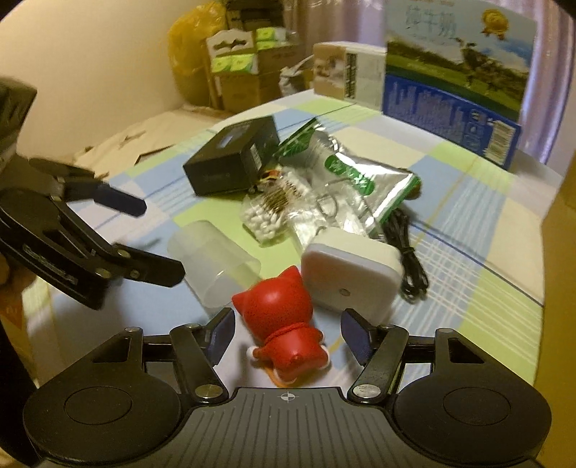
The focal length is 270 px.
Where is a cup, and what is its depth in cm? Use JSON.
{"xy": [219, 269], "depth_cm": 19.3}
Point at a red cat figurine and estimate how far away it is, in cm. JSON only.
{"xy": [274, 309], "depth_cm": 15.8}
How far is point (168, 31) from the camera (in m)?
1.081
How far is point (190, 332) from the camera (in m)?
0.092
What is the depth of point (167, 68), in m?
1.262
